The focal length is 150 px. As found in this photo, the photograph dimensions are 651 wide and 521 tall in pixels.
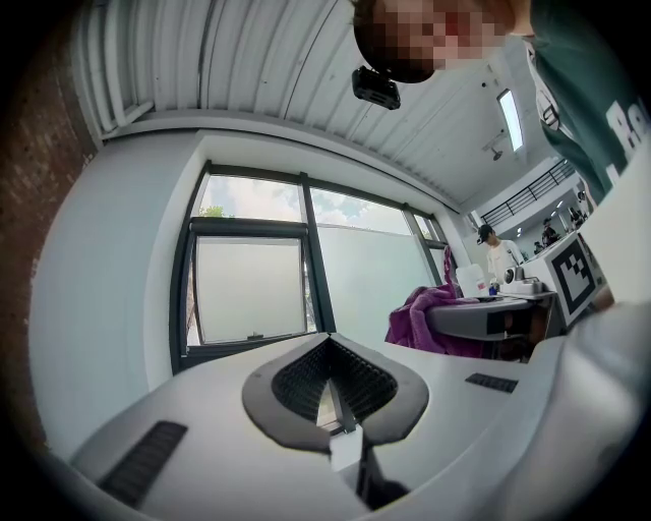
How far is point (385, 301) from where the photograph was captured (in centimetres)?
139.0

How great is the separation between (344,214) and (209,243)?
126.4 cm

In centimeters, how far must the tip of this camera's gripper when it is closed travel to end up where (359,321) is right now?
120.8

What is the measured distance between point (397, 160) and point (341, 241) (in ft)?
4.851

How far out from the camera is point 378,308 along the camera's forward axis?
1.331 metres

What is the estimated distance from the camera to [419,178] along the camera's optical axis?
1992 millimetres

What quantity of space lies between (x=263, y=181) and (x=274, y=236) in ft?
2.150

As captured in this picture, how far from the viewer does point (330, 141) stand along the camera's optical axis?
1238 mm

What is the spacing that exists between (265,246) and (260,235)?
125 millimetres

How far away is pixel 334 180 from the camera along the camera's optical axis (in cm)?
159.3

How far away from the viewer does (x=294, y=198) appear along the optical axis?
138.7 cm

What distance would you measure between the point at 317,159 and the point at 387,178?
895 millimetres

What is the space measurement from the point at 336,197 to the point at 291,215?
592 millimetres

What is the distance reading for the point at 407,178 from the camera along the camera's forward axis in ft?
5.956

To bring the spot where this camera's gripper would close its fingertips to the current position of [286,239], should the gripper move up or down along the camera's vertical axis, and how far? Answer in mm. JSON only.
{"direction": "up", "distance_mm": 212}

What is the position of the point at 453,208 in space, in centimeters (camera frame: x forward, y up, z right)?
(265.7, 110.8, 270.8)

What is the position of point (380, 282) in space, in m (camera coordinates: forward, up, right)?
(1.445, -0.222, 0.530)

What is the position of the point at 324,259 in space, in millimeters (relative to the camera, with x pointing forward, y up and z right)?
(1244, -2, -14)

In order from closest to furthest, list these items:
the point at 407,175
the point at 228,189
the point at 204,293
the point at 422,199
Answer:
the point at 204,293
the point at 228,189
the point at 407,175
the point at 422,199

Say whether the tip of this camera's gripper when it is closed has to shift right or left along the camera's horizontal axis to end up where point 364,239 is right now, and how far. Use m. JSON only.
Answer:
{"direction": "right", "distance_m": 0.380}

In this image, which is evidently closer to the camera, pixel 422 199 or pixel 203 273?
pixel 203 273

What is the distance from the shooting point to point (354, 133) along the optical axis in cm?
137.0

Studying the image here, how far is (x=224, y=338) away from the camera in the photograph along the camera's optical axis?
87.5cm

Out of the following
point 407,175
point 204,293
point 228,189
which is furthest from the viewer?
point 407,175

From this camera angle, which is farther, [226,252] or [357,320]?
[357,320]

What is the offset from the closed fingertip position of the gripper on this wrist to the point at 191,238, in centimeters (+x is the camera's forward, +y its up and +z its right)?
(67.6, 18.7, -86.3)

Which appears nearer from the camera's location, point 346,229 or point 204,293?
point 204,293
